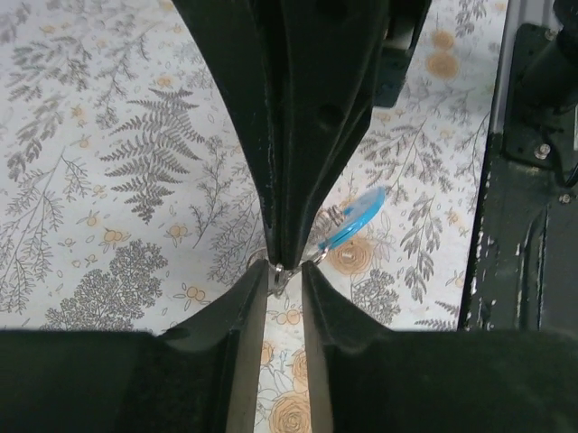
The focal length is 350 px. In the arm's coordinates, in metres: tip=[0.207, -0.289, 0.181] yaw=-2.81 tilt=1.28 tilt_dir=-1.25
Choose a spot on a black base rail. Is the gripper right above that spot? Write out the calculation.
Black base rail: at (524, 207)
Where the gripper would land: (282, 266)
Offset right in the image ≈ 0.244 m
Offset up in the image ≈ 0.105 m
Image right, in the arm's axes = (cos(yaw), sin(yaw)) = (cos(-2.81), sin(-2.81)) = (-0.946, -0.326)
Image up, in the arm's axes = (-sin(yaw), cos(yaw)) = (0.326, -0.946)
Move = offset right * image right + offset up * image up = 0.244 * (-0.946, -0.326) + 0.105 * (0.326, -0.946) = (-0.197, -0.179) m
Goal = tip + move = (0.207, -0.289) + (-0.197, -0.179) = (0.010, -0.468) m
Length of the move = sqrt((-0.197)^2 + (-0.179)^2) = 0.266 m
Lined up (within 0.02 m)? 0.266 >= 0.02, so no
